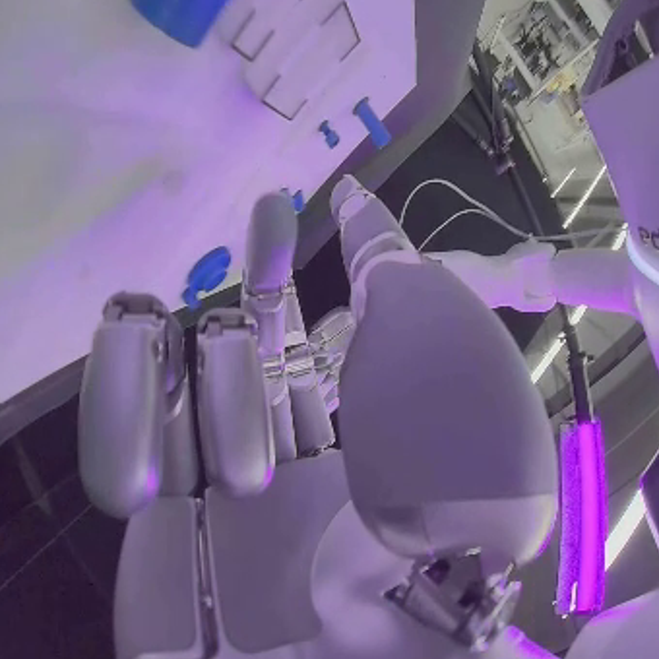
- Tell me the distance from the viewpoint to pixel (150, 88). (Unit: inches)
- 3.4 inches.
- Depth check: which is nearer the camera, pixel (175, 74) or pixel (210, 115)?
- Pixel (175, 74).
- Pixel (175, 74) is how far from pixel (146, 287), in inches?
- 7.2 inches.
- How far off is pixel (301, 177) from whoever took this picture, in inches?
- 11.1 inches.
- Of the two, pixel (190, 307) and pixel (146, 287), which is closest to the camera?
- Pixel (146, 287).
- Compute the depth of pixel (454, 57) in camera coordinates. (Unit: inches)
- 11.0 inches.
